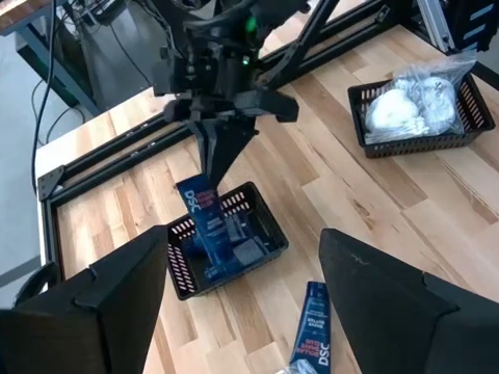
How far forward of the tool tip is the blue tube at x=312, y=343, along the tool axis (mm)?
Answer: 210
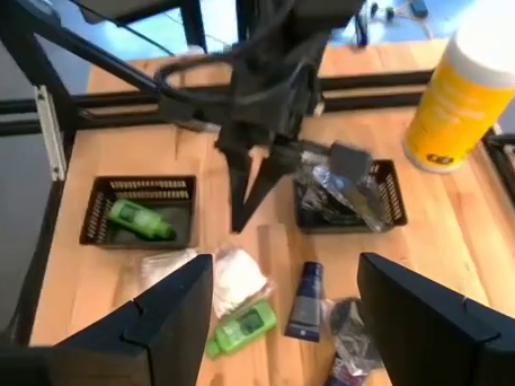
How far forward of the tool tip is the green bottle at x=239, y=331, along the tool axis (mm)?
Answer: 281
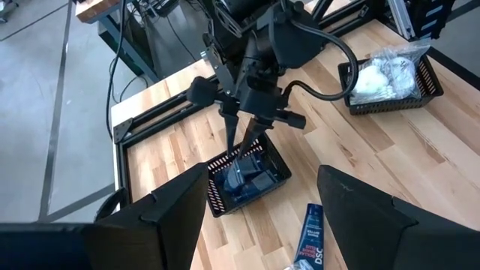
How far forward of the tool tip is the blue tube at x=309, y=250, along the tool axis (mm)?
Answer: 209
